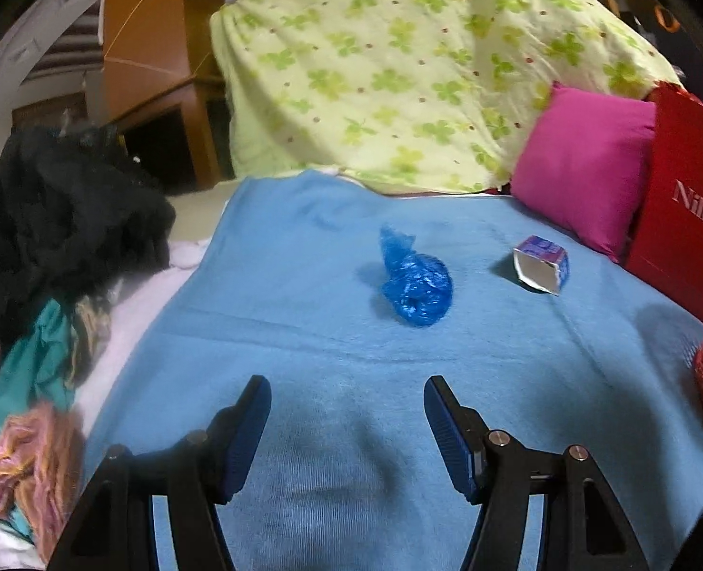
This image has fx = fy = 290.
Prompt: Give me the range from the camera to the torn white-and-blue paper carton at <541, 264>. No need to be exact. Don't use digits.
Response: twenty-nine centimetres

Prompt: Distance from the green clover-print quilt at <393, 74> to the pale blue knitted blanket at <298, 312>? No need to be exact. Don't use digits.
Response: eighty-five centimetres

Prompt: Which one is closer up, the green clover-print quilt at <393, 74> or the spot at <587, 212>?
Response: the spot at <587, 212>

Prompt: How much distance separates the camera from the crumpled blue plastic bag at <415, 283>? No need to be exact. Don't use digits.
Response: twenty-seven centimetres

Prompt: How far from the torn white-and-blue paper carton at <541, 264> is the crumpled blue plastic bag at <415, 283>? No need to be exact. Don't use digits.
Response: seventeen centimetres

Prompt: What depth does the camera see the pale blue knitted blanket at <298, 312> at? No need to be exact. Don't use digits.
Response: thirty-three centimetres

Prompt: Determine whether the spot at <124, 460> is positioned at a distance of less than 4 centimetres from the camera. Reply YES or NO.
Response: NO

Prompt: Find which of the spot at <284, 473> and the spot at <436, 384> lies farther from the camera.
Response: the spot at <284, 473>

